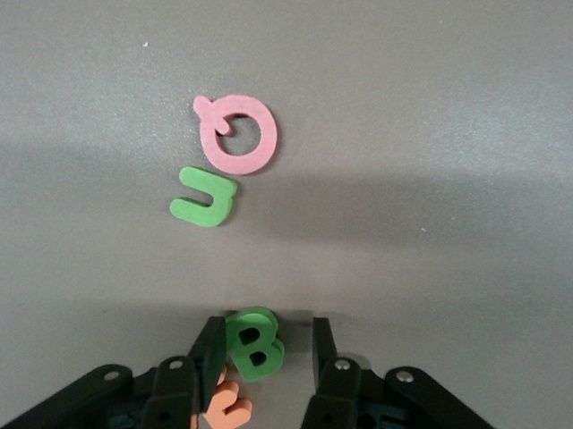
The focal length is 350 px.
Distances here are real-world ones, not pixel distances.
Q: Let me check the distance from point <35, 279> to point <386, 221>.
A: 166 mm
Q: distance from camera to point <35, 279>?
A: 162 mm
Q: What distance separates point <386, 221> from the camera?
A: 157 mm
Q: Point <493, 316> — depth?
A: 164 mm
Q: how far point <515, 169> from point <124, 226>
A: 178 mm
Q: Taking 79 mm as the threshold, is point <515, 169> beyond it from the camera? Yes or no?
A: yes
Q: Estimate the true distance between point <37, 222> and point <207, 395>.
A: 111 mm
